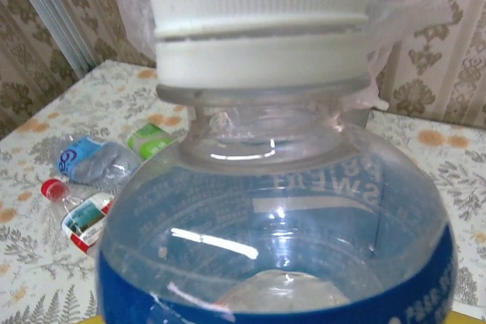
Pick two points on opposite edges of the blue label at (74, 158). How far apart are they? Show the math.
Real size ~ 7.3 cm
Edges: (63, 174), (90, 138)
Size in pixels = sqrt((90 - 63)**2 + (174 - 138)**2) = 45 px
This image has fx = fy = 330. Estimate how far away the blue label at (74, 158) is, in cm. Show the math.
Depth = focal length * real size / size in pixels = 330 * 7.3 / 45 = 53.5 cm
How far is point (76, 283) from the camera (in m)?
0.43
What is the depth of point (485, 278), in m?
0.38
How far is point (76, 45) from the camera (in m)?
0.79
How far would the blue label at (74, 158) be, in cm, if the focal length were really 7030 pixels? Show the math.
Depth = focal length * real size / size in pixels = 7030 * 7.3 / 45 = 1140.4 cm
